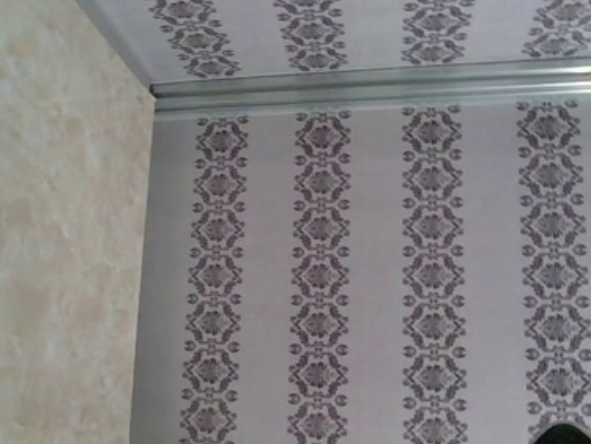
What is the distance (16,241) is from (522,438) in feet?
1.834

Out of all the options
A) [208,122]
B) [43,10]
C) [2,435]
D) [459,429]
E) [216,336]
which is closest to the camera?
[2,435]

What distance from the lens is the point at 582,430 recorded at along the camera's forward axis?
6.21 inches

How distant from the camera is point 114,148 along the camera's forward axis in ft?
2.152

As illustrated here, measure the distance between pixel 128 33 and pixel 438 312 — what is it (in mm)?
479

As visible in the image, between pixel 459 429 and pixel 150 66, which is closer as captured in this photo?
pixel 459 429

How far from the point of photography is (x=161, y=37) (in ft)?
2.376

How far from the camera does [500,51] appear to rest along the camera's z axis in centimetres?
74.5

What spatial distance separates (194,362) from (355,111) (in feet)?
1.238

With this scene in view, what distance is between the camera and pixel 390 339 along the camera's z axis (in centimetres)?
72.9

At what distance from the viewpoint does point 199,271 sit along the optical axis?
783 millimetres

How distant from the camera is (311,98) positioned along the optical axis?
80.9cm

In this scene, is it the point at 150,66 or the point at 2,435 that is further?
the point at 150,66

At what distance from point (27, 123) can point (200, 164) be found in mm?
341

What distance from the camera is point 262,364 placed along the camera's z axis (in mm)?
741

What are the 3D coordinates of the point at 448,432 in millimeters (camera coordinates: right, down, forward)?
(172, 237, 692)

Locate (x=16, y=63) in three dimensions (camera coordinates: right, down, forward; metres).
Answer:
(-0.219, -0.124, 0.482)

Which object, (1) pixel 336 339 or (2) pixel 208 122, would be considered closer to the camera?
(1) pixel 336 339

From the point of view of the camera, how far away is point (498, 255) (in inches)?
29.02

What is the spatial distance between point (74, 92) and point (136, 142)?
146 mm

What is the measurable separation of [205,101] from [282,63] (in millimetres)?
116

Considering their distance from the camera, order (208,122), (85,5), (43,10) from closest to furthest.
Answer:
(43,10)
(85,5)
(208,122)

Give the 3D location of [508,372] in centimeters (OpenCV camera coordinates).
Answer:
(23.9, 17.0, 70.1)
